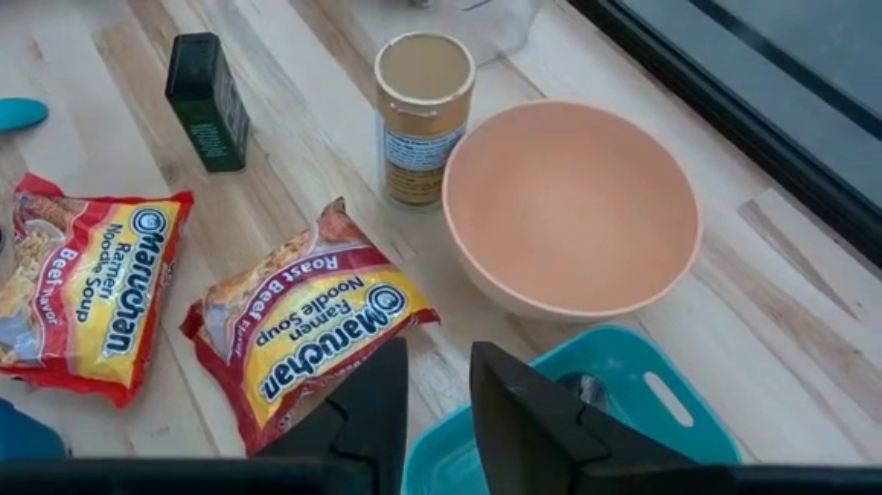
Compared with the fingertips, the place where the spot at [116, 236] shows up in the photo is higher.
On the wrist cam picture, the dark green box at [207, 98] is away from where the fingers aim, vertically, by 5.1 cm up.
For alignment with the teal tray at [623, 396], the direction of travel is right.
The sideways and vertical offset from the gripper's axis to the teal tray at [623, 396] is 12.6 cm right and 11.6 cm down.
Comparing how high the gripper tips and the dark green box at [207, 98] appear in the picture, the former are lower.
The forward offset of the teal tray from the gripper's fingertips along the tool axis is 15.5 cm.
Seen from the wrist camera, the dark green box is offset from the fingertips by 13.1 cm left.
